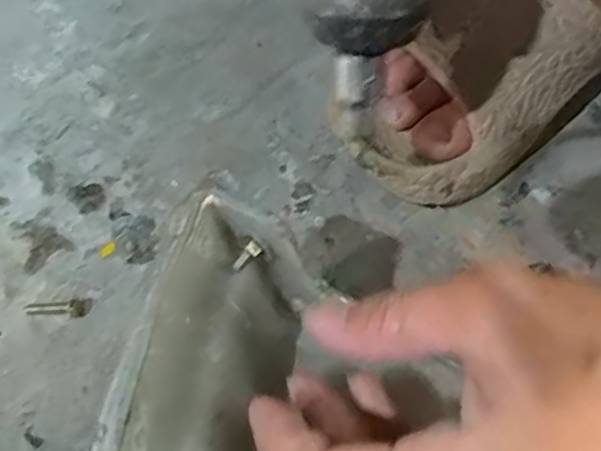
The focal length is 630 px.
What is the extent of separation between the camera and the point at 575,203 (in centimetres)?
37.3

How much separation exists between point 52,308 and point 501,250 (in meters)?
0.248

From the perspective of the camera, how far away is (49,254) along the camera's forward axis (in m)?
0.353

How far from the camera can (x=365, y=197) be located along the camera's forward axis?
14.77 inches

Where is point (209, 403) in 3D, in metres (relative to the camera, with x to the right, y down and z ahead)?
(-0.033, 0.065, 0.228)

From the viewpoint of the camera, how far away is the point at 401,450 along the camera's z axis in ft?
0.549

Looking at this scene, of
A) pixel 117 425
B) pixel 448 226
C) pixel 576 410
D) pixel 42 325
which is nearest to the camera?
pixel 576 410

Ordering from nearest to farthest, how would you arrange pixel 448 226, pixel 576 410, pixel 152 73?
pixel 576 410 < pixel 448 226 < pixel 152 73

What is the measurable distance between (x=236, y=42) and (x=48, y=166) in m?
0.155

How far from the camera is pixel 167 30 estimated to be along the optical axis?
445 millimetres

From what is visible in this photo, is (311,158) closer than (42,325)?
No

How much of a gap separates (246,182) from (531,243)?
0.170m

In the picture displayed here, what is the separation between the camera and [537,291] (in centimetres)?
18.1

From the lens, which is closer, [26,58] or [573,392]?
[573,392]

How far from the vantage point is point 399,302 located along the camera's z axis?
0.649 feet

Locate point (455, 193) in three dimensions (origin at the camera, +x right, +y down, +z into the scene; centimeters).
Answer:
(8.8, -1.8, 35.5)

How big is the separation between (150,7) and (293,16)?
10.5 cm

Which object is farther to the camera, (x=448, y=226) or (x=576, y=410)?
(x=448, y=226)

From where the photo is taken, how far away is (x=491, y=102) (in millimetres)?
344

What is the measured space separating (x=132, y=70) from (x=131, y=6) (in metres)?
0.063

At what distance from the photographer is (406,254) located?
357 mm

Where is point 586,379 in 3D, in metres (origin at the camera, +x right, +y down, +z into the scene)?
(0.074, 0.040, 0.163)

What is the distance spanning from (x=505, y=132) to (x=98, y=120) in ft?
0.826
